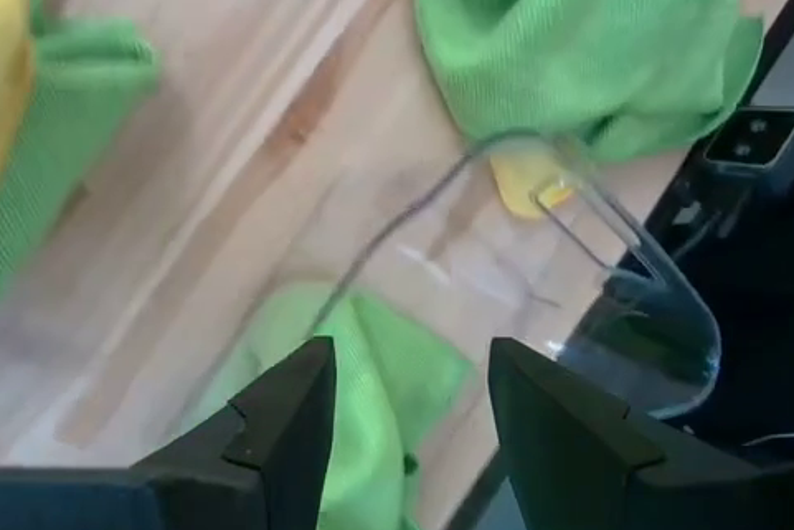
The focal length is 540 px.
(1) Pushing it toward the image centre, which direction does the lime green towel @ (96, 61) go: right or left?
Solution: Right.
(2) For someone behind the camera facing the same way, is the lime green towel @ (96, 61) on their right-hand side?
Solution: No.
